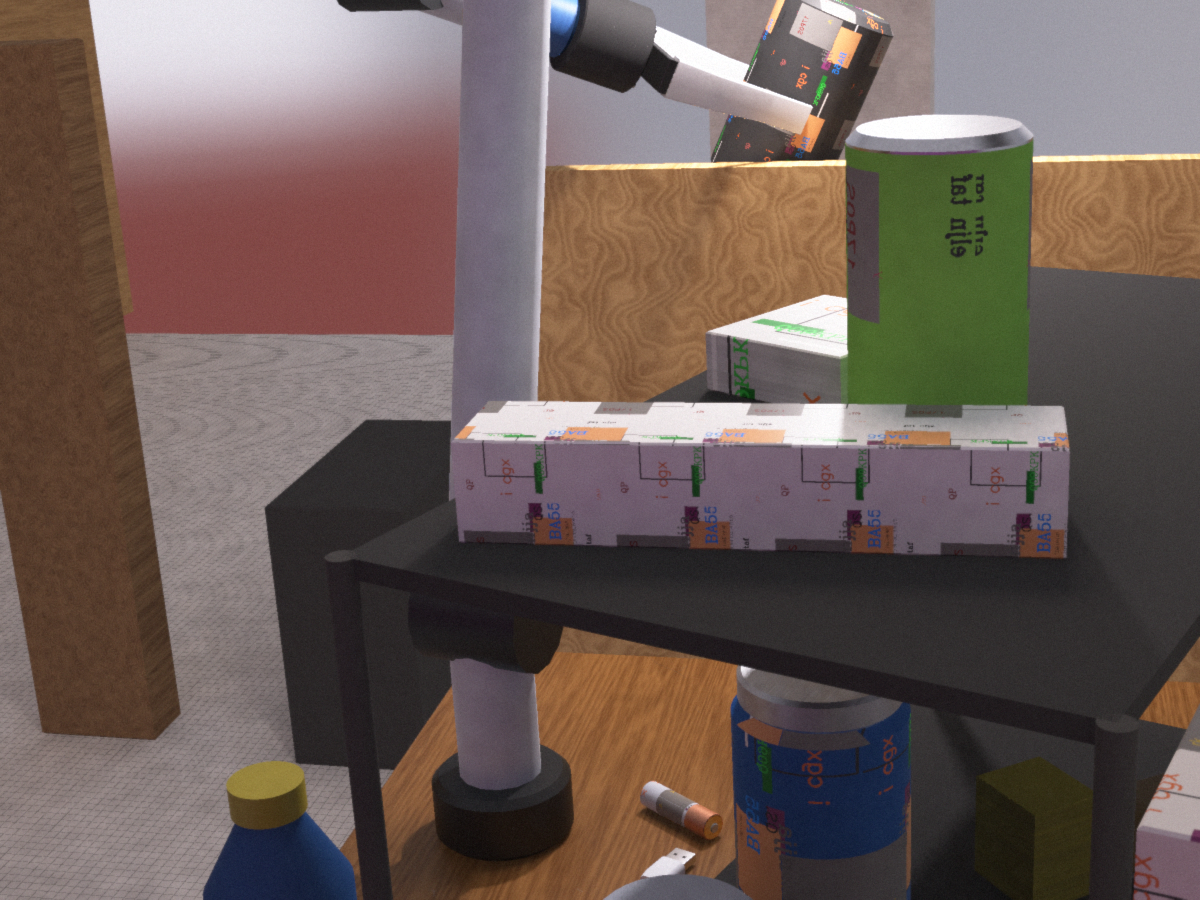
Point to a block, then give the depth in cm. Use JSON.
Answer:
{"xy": [1033, 831], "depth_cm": 79.4}

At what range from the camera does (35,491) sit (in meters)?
2.867

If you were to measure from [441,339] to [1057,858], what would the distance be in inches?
188.44

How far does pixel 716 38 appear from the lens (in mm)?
3280

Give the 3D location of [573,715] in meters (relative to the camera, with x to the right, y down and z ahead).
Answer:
(-0.016, 0.160, 1.043)

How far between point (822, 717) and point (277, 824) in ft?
0.757

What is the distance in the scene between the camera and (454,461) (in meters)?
0.581

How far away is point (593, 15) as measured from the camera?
1103 mm

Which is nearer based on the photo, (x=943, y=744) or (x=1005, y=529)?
(x=1005, y=529)

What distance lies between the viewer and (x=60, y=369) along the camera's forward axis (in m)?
2.782

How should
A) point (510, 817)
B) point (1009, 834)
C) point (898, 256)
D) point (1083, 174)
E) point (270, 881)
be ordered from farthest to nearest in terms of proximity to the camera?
point (1083, 174) > point (510, 817) > point (1009, 834) > point (270, 881) > point (898, 256)

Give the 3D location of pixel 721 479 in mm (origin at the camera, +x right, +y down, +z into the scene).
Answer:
(40, 10, 564)

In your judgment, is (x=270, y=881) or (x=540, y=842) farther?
(x=540, y=842)

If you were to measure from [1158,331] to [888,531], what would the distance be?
30.4cm

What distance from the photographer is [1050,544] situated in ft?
1.796

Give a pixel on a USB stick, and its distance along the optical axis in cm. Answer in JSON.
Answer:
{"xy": [671, 864], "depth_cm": 86.6}

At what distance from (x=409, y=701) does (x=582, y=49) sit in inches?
71.63

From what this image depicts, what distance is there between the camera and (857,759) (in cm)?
73.8

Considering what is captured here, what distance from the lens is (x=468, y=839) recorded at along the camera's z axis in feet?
2.913
